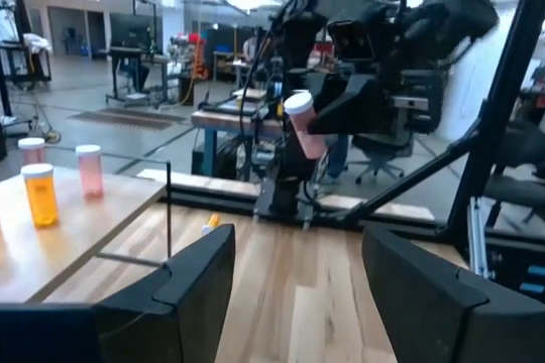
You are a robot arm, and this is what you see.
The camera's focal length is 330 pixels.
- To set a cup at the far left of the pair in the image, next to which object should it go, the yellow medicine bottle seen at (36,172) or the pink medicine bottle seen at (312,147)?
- the yellow medicine bottle
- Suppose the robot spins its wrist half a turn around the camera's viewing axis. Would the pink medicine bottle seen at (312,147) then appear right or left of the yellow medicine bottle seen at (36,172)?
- left
